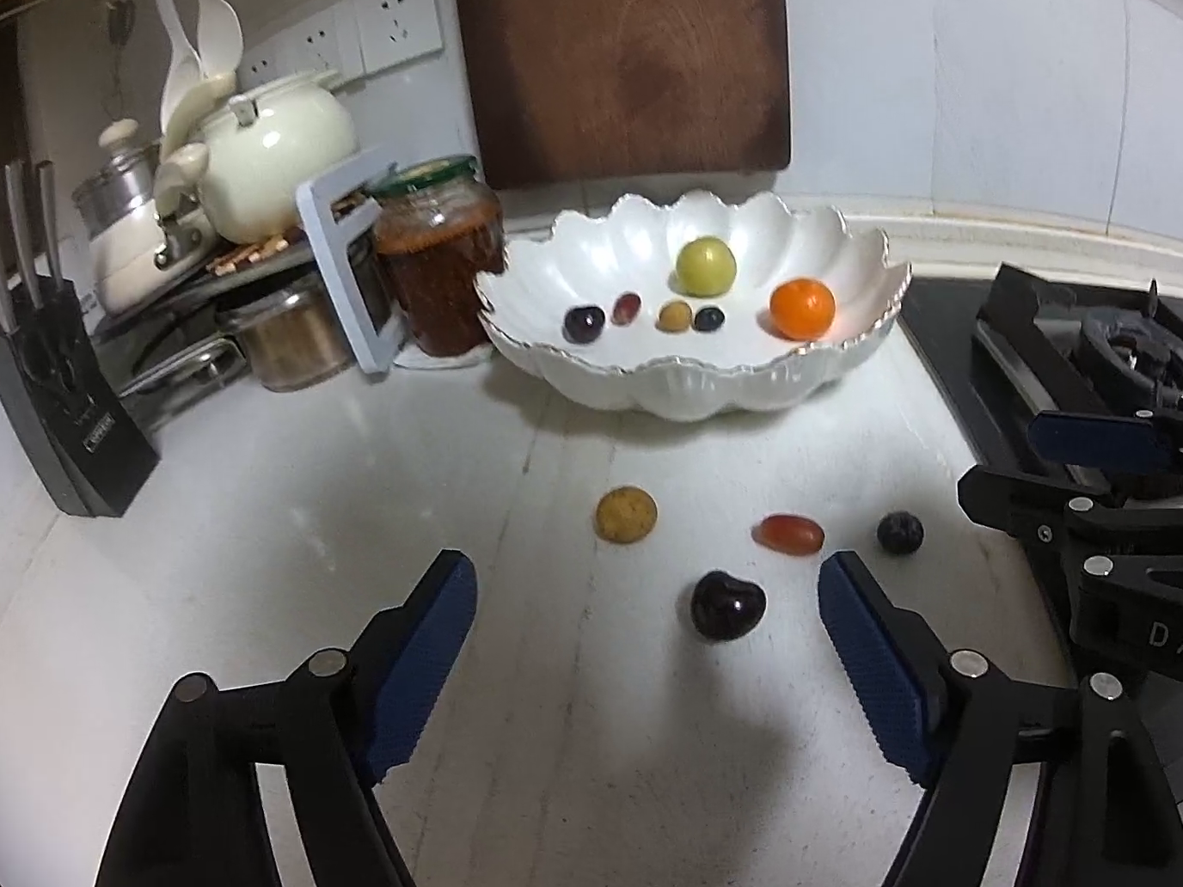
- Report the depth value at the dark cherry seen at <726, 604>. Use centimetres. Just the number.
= 18.9
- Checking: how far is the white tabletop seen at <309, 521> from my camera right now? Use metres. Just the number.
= 0.273
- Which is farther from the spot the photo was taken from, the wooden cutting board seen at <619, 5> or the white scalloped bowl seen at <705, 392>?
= wooden cutting board
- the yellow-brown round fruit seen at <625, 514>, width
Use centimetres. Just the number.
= 2.8
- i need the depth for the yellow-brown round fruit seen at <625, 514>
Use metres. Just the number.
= 0.232
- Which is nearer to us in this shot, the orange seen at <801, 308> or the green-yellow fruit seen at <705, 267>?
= orange
